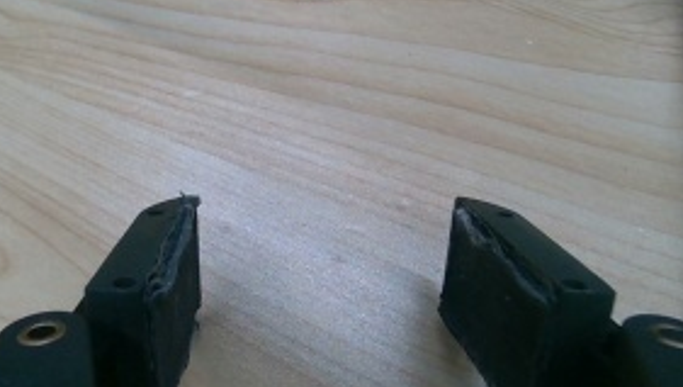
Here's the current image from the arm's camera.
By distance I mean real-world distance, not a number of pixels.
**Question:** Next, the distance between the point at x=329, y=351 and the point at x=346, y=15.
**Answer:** Between the point at x=329, y=351 and the point at x=346, y=15, the distance is 10.2 centimetres.

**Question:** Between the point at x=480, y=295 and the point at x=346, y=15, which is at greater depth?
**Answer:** Of the two, the point at x=480, y=295 and the point at x=346, y=15, the farther is the point at x=346, y=15.

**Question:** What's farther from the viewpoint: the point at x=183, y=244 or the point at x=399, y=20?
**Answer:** Of the point at x=183, y=244 and the point at x=399, y=20, the camera is farther from the point at x=399, y=20.

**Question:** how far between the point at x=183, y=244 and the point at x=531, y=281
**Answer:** The distance separating the point at x=183, y=244 and the point at x=531, y=281 is roughly 5.2 centimetres.

